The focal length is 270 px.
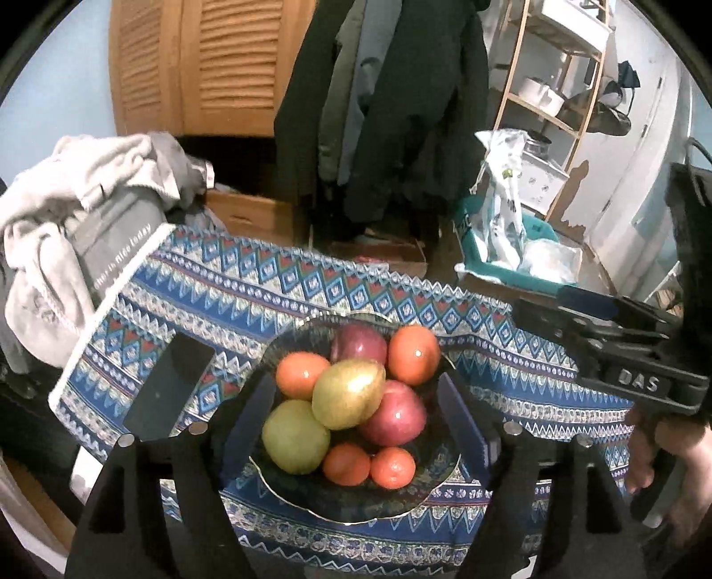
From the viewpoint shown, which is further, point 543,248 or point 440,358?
point 543,248

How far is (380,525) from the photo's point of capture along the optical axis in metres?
0.212

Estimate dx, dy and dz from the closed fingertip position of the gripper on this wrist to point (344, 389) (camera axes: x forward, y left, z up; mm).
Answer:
(94, 8, -41)

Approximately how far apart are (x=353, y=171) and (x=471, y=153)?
264 millimetres

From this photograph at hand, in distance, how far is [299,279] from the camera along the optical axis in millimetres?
398

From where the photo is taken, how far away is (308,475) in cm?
23.7

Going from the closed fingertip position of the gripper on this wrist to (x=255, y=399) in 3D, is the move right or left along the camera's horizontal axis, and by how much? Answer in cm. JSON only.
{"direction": "left", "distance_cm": 3.8}

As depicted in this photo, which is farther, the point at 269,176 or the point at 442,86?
the point at 269,176

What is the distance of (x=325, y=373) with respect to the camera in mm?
240

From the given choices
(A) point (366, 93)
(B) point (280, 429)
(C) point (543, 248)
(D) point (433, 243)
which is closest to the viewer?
(B) point (280, 429)

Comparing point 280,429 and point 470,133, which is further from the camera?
point 470,133

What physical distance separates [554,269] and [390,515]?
681 millimetres

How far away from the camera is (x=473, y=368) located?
1.080ft

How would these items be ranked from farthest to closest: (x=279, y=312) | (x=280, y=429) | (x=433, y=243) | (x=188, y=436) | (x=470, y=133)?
(x=433, y=243) > (x=470, y=133) > (x=279, y=312) > (x=280, y=429) > (x=188, y=436)

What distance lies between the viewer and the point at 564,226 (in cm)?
144.5

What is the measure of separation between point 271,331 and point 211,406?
13.1 centimetres

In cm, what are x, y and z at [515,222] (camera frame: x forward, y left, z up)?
(54.1, -37.6, 18.1)

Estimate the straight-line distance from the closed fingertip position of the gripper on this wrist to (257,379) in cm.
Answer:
4.8

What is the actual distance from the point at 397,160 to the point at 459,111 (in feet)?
0.611

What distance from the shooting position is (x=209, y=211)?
79.2 cm

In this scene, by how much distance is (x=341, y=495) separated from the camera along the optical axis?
0.236 metres

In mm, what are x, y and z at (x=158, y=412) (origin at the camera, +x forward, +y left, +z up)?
(245, 235, -135)

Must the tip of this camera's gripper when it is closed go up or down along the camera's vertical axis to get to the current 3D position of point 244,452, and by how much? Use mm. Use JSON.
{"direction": "down", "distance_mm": 19}

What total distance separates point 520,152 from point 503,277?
338 millimetres

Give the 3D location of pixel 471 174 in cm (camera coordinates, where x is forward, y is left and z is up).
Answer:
(51.8, -25.9, 27.7)

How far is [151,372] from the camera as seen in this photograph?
0.273m

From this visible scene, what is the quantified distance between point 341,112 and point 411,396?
0.514 metres
